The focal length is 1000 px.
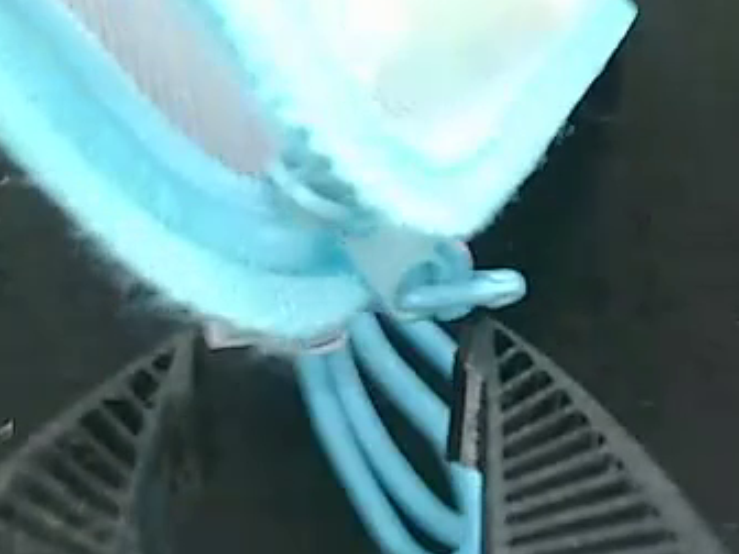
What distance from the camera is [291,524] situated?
0.213m

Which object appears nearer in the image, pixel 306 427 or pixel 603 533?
pixel 603 533

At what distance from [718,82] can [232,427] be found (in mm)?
160

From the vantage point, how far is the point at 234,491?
0.698 feet

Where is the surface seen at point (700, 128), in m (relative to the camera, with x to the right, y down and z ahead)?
(0.086, -0.039, 0.267)

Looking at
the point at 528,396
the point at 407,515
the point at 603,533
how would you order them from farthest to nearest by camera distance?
the point at 407,515 > the point at 528,396 > the point at 603,533

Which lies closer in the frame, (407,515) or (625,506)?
(625,506)

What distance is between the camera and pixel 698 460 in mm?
234

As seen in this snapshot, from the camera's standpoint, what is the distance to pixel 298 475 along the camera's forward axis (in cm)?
21.6

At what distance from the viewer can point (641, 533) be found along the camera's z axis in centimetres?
9.8

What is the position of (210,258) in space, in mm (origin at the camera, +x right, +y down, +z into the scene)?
(-18, -2, 110)

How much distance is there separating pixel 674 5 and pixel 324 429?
0.516ft

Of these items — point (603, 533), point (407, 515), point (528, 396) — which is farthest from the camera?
point (407, 515)

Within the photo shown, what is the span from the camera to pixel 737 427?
0.239 metres

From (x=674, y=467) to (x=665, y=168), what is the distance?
76 millimetres

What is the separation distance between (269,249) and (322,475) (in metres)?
0.115

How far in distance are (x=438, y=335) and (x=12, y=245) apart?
99mm

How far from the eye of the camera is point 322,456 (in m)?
0.218

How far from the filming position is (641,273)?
9.78 inches

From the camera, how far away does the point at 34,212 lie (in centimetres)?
22.6

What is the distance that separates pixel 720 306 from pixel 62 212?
0.159 metres

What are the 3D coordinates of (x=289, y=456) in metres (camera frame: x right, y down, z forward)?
(-0.017, 0.039, 0.217)

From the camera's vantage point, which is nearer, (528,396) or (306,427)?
(528,396)
